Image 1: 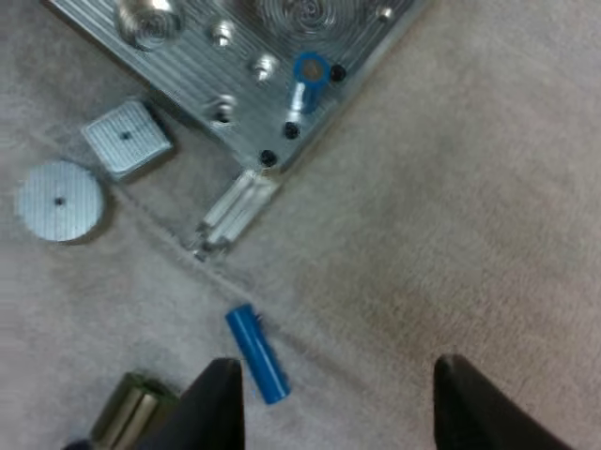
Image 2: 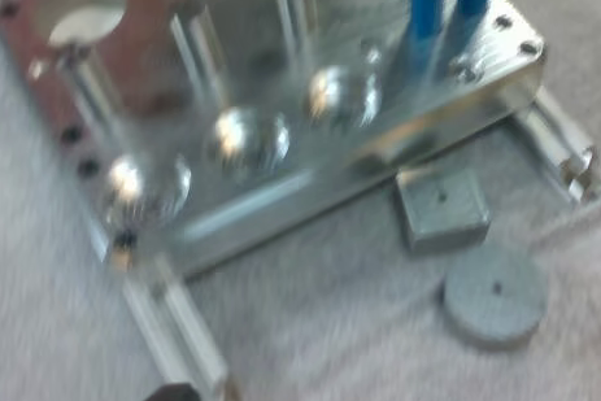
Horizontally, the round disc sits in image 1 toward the left.
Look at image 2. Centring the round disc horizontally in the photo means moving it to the left.
